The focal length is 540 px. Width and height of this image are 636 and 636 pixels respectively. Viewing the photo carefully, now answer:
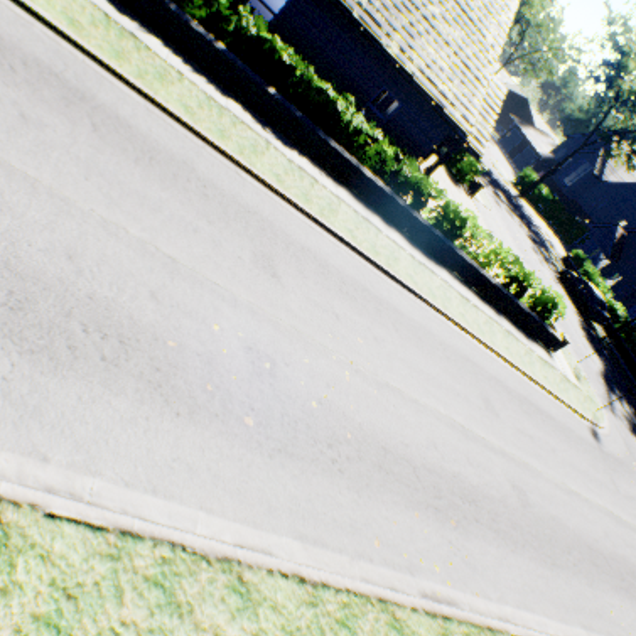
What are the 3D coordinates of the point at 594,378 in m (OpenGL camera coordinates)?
(14.24, -3.05, -27.23)

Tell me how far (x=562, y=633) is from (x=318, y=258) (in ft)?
30.5

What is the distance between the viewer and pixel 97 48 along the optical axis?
431 inches

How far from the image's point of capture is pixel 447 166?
33291 mm

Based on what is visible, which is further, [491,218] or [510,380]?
[491,218]

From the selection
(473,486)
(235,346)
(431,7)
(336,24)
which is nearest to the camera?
(235,346)

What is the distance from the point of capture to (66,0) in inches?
441

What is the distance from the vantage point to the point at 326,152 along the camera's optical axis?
16266mm

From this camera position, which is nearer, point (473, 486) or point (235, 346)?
point (235, 346)

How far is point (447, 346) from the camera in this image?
1541 cm

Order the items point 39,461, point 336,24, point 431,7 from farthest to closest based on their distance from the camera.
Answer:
1. point 431,7
2. point 336,24
3. point 39,461

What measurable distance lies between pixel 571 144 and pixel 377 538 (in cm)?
6826

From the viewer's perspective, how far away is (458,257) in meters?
19.5

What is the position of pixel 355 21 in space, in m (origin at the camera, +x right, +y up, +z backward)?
(1.18, 9.24, -16.26)

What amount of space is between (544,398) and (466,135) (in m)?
9.89

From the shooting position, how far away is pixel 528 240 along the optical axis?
130 feet

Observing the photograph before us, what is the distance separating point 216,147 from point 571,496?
13493 mm

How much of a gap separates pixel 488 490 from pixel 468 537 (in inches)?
76.3

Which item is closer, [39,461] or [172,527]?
[39,461]

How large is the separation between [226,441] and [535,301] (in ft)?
59.5

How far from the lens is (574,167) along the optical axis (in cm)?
6191

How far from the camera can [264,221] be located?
11951 mm

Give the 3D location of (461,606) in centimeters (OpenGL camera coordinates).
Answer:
(240, -476, -910)
